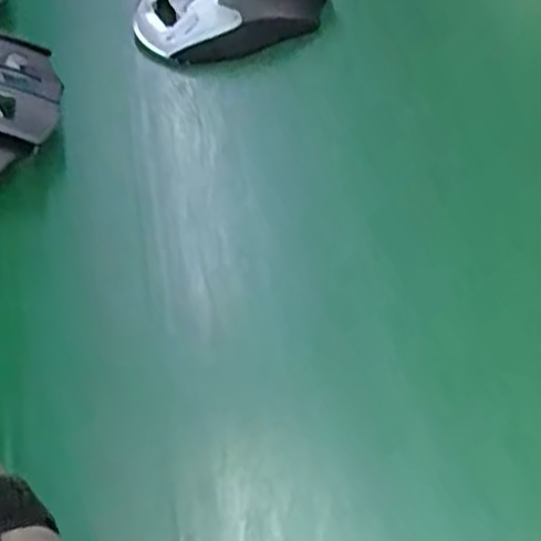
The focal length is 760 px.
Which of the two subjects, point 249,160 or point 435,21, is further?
point 435,21

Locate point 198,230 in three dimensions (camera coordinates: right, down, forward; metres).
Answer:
(-0.036, -0.020, 0.389)

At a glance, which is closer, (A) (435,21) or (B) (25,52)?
(B) (25,52)

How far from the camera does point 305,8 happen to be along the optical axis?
431mm

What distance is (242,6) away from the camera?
1.347 feet

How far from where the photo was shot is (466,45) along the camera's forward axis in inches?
17.23

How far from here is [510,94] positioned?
0.424 metres

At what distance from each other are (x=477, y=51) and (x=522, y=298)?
15.8 cm

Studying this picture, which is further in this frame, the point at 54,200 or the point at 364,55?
the point at 364,55

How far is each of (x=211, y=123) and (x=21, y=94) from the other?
0.096 meters

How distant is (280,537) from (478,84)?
0.270 metres

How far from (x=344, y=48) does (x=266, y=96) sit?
5.7cm

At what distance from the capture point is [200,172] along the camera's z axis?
0.391 metres

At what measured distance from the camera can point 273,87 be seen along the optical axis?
0.414m

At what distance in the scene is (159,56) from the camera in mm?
416

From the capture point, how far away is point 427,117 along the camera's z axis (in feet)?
1.367

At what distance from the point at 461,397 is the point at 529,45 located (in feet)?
0.732

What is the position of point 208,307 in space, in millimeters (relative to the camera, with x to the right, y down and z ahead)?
(-31, 18, 386)

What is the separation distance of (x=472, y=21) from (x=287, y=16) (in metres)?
0.112

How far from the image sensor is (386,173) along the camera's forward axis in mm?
400

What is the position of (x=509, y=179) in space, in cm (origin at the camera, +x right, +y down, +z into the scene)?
(12.6, -4.8, 40.0)
